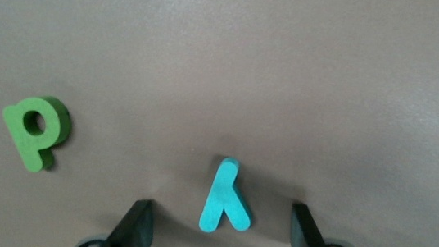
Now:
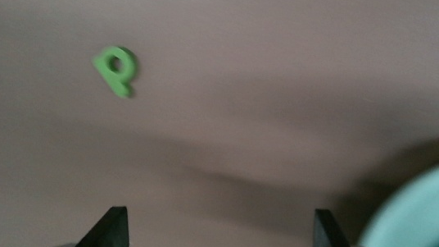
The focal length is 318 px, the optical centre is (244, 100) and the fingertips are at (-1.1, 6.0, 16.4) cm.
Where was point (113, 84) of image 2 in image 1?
[25, 152]
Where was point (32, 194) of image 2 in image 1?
out of view
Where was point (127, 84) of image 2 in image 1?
[46, 152]
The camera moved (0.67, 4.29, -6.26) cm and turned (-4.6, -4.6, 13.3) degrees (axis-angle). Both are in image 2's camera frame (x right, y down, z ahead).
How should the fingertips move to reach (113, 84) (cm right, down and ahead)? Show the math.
Same point in image 1: (25, 152)
Lens distortion: small
Without the rotation = (25, 152) rotated by (4.6, 4.6, -13.3) degrees = (77, 167)
Disparity in y = 167 - 84 = 83 px
Pixels from centre = 167 - 100 = 67 px
Depth = (focal length * move down - pixels from centre * move ahead) / disparity = (318 * 4.29 - 67 * (-6.26)) / 83 = (1364.22 - (-419.42)) / 83 = 1783.64 / 83 = 21.5 cm
Right of the camera = (x - centre x) * depth / focal length = (113 - 244) * 21.5 / 318 = -8.9 cm
Down from the camera = (y - centre y) * depth / focal length = (84 - 100) * 21.5 / 318 = -1.1 cm
Offset = (right, down, depth) - fingertips = (-8.9, -1.1, 21.5) - (-1.1, 6.0, 16.4) = (-7.8, -7.1, 5.1) cm
Would closing now pinch that exact spot? no
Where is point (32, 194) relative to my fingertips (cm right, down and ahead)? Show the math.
Same point in image 1: out of view, so can't triangulate
Depth by eye: about 25.1 cm
Right of the camera: about -17.0 cm
Down from the camera: about 7.5 cm
Offset = (right, down, depth) - fingertips = (-17.0, 7.5, 25.1) - (-1.1, 6.0, 16.4) = (-15.9, 1.5, 8.7) cm
Would closing now pinch that exact spot? no
